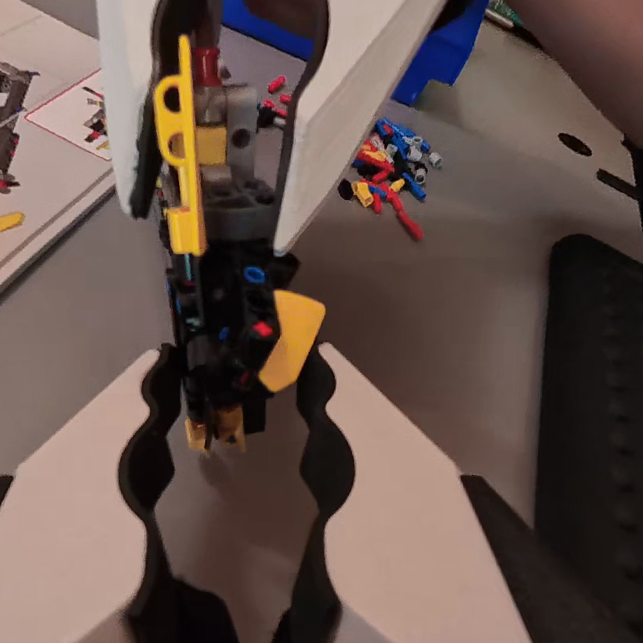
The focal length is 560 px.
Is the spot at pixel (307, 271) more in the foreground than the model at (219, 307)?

No

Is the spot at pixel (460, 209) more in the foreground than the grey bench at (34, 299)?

No

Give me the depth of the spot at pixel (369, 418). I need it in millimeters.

The depth is 109 mm.

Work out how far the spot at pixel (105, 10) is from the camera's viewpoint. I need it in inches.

It's 4.9 in away.

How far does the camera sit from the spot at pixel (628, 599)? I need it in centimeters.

I'd estimate 20.5 cm.

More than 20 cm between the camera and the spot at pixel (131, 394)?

No

